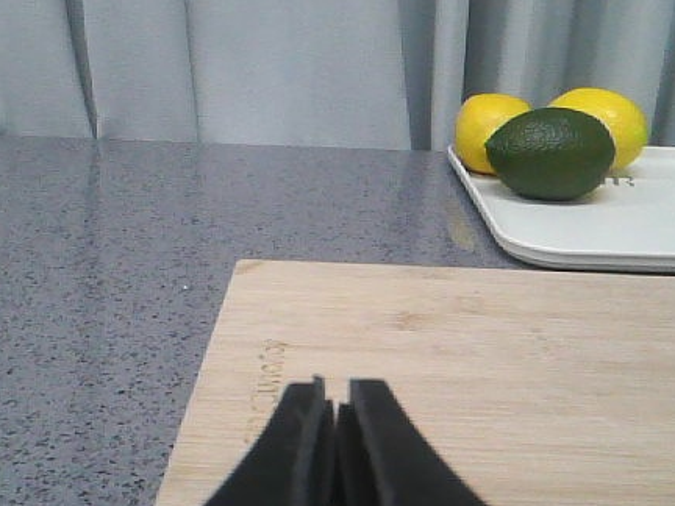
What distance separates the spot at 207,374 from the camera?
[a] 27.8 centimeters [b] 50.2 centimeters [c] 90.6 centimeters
a
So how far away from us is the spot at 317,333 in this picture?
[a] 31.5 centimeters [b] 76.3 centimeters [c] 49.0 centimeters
a
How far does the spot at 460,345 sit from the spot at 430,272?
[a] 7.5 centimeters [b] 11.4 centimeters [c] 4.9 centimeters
a
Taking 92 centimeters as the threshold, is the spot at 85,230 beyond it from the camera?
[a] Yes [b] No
b
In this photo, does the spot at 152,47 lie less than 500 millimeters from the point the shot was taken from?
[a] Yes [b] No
b
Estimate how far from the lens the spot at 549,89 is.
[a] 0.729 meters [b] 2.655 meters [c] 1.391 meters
a
